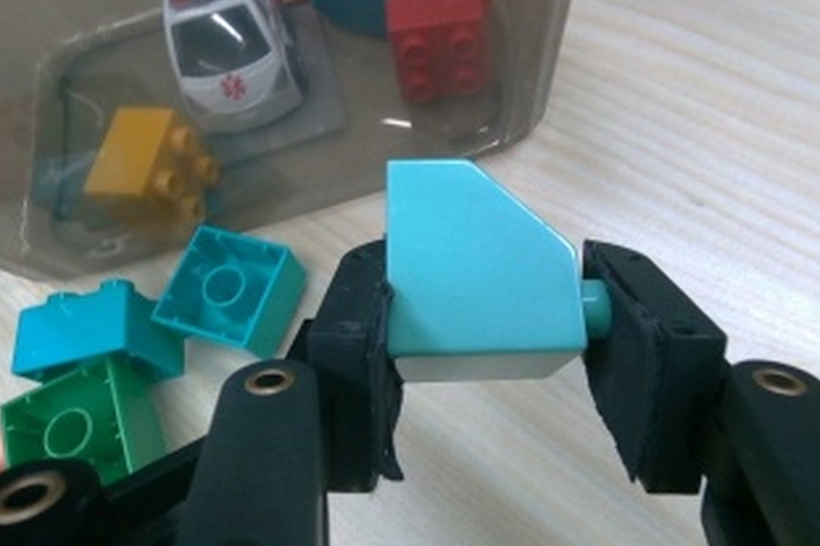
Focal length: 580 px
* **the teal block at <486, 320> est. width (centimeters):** 2.9
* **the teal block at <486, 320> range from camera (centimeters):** 8.5
